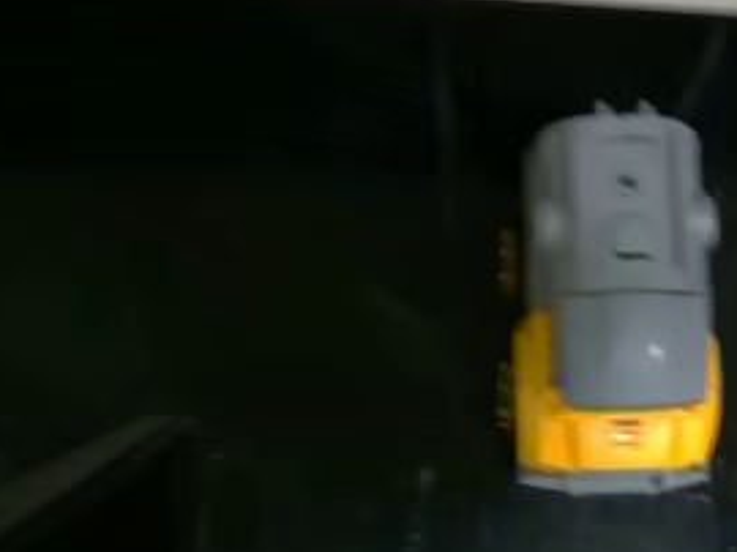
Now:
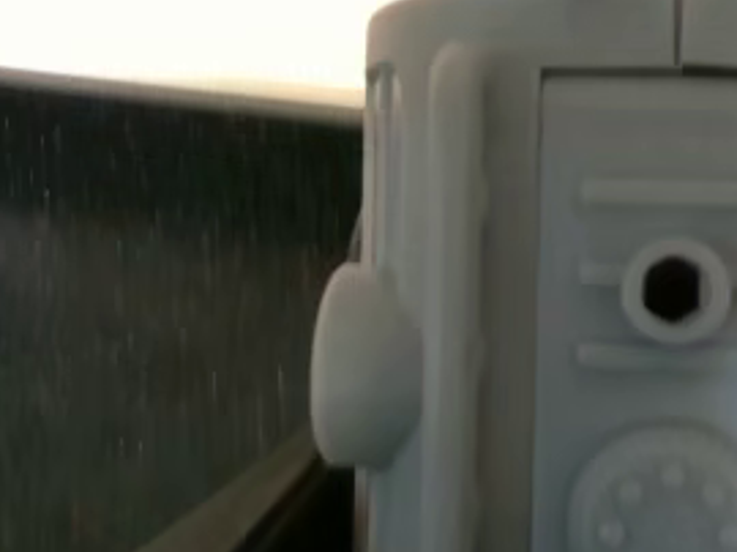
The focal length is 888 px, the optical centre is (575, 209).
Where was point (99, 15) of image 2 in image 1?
out of view
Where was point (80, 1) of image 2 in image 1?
out of view
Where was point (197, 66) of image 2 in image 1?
out of view
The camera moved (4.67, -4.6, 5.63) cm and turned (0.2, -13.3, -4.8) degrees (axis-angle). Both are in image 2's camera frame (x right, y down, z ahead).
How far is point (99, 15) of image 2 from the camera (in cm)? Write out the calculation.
In image 1: out of view, so can't triangulate
Estimated depth ≈ 18.4 cm
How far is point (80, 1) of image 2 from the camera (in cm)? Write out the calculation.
In image 1: out of view, so can't triangulate
Estimated depth ≈ 18.5 cm
